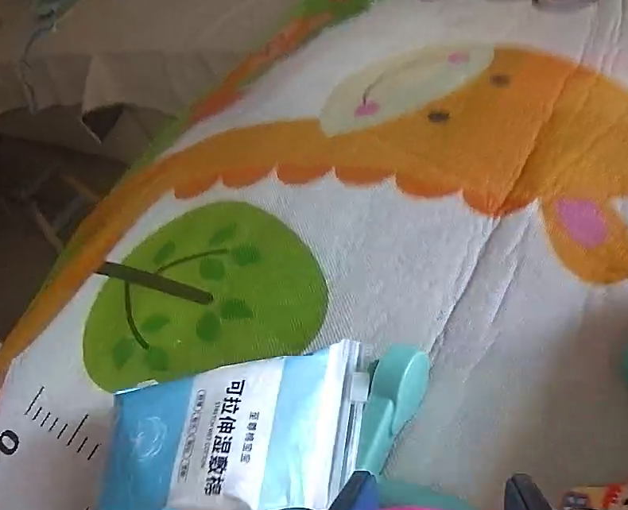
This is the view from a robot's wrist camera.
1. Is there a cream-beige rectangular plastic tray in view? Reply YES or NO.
NO
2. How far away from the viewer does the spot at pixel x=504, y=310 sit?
255mm
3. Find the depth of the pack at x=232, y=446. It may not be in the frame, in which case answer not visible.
203mm
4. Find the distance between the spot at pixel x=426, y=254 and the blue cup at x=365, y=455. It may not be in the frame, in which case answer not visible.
not visible
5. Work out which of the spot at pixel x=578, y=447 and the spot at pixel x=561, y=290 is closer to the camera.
The spot at pixel x=578, y=447
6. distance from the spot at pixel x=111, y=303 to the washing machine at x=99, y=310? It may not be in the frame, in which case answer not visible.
not visible
